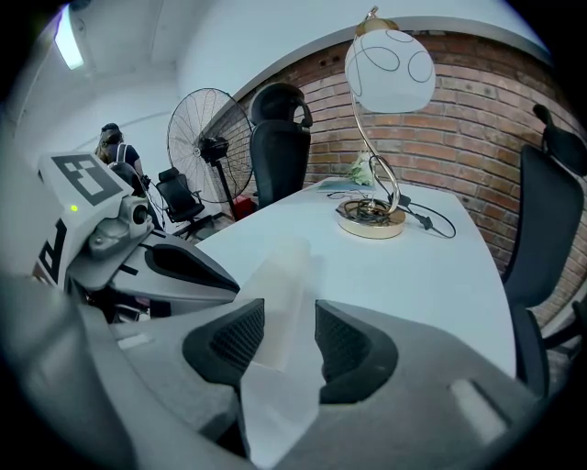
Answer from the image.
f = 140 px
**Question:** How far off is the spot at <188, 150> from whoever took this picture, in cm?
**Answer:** Approx. 182.2 cm.

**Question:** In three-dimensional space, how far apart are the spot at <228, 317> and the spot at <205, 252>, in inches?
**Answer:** Approx. 10.2 in.

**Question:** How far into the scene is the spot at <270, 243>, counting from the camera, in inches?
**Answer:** Approx. 10.7 in.

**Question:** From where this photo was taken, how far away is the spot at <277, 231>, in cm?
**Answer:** Approx. 30.7 cm.

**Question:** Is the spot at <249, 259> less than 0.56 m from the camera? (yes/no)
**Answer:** Yes.

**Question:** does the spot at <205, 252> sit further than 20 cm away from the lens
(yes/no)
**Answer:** Yes.

